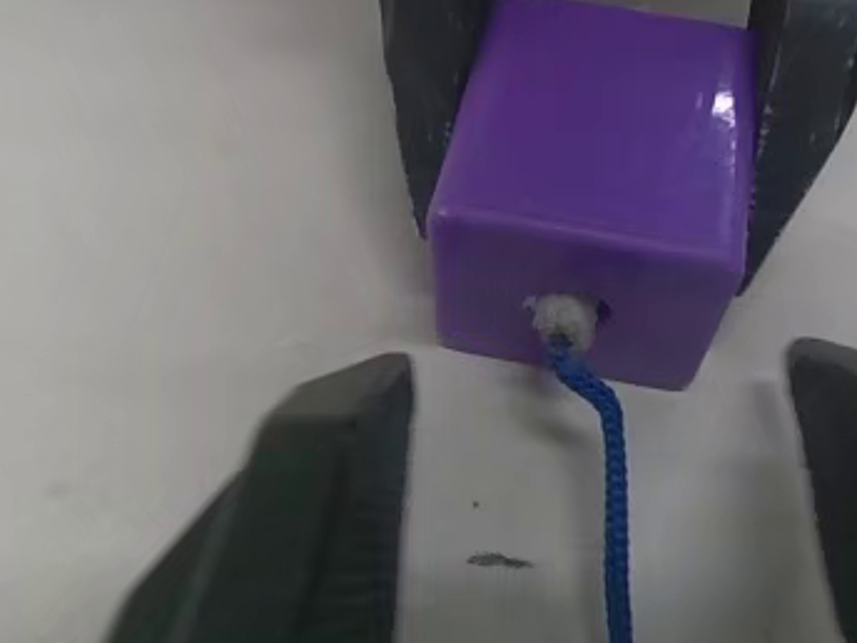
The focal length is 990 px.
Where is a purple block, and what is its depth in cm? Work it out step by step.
Location: (596, 178)
Edge pixels: (445, 165), (745, 214)
Span in the image = √((745 − 445)² + (214 − 165)²) = 304 px
Real span ≈ 2.7 cm
Distance = focal length × real span ÷ span in the image = 990 × 2.7 ÷ 304 = 8.8 cm
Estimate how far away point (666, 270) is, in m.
0.088
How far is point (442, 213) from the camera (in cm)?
8.8
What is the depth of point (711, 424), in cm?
10.6
